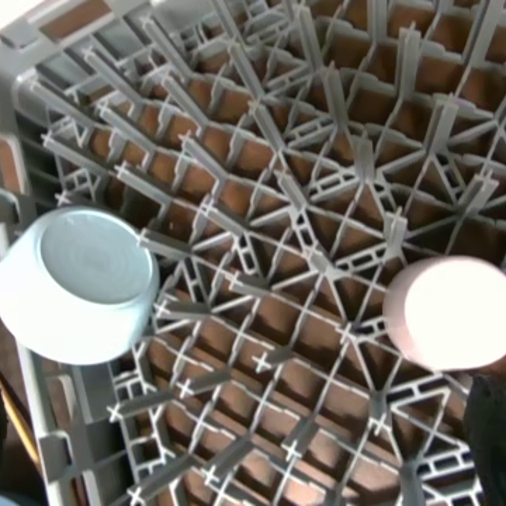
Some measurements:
I want a half-size crop that includes the small white bowl at <76, 276>. Which half do I discard, right or left?
Right.
If the robot grabbed at the view's centre and missed the small white bowl at <76, 276>, which way should the next attempt move, left or right?
Left.
